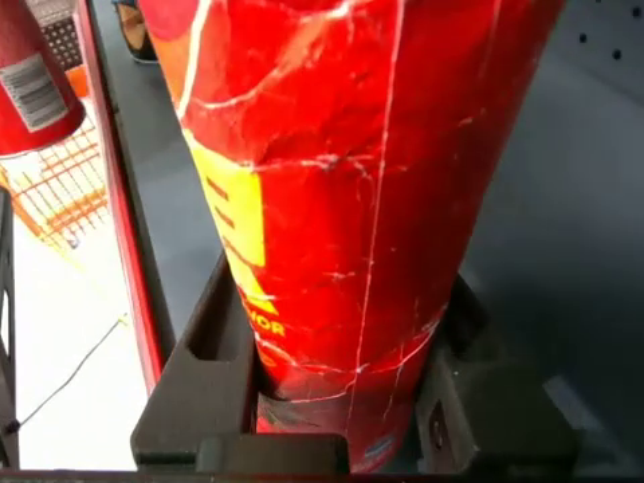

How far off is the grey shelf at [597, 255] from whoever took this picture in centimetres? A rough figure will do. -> 22
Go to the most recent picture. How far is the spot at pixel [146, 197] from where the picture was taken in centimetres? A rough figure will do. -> 26
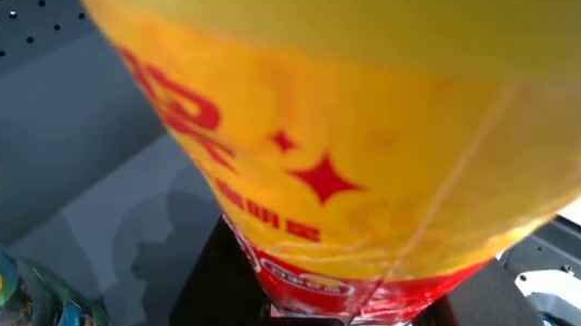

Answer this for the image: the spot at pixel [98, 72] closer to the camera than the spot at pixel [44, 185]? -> No
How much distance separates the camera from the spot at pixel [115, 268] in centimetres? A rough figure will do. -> 23
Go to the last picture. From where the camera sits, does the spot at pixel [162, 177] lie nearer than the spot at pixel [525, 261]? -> Yes
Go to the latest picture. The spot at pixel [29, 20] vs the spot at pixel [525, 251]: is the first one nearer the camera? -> Yes
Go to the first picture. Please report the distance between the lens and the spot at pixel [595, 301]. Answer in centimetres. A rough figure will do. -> 21
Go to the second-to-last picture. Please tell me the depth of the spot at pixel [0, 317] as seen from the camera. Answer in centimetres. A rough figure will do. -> 38
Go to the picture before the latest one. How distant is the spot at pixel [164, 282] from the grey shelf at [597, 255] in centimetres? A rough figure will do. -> 22
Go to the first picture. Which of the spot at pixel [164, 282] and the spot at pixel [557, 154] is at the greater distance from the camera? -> spot at pixel [557, 154]
